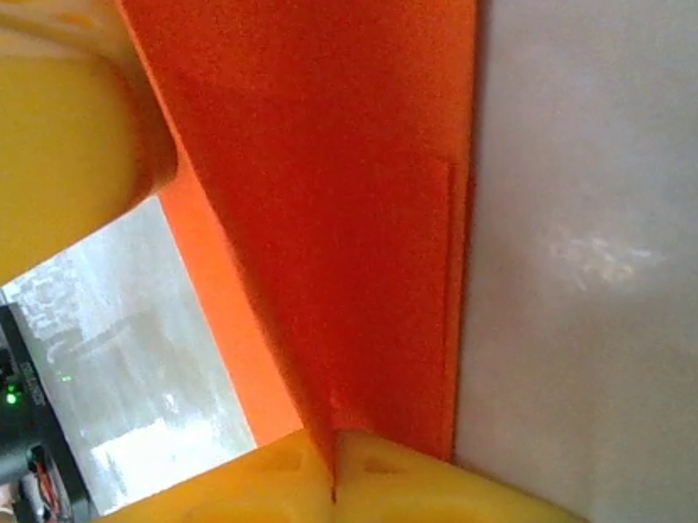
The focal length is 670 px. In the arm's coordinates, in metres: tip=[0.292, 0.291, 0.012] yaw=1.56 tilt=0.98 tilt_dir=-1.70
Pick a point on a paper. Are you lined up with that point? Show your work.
Paper: pixel (321, 105)
Going straight down, the gripper lands at: (372, 448)
Gap right in the image ≈ 0.005 m (as if seen from straight overhead; perspective puts the point's pixel left of the landing spot)
Gap up in the image ≈ 0.052 m
Image right, in the arm's axes = (cos(yaw), sin(yaw)) = (cos(1.56), sin(1.56)) = (0.011, 1.000)
Image up, in the arm's axes = (-sin(yaw), cos(yaw)) = (-1.000, 0.011)
Move = gap right * image right + gap up * image up = 0.005 * (0.011, 1.000) + 0.052 * (-1.000, 0.011) = (-0.052, 0.006) m
New position = tip + move = (0.292, 0.291) + (-0.052, 0.006) = (0.240, 0.297) m
Length of the move = sqrt((-0.052)^2 + 0.006^2) = 0.052 m
Lined up (within 0.02 m)? 0.052 >= 0.02, so no
